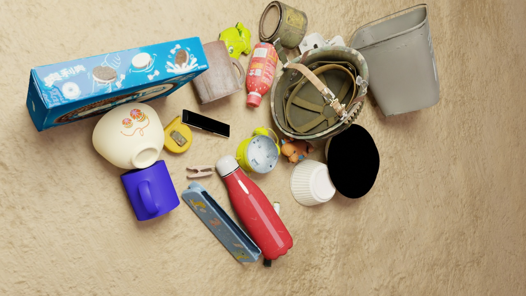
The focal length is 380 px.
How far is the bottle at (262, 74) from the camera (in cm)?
83.0
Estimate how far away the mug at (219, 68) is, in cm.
75.7
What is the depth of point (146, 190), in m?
0.62
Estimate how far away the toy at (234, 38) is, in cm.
81.5
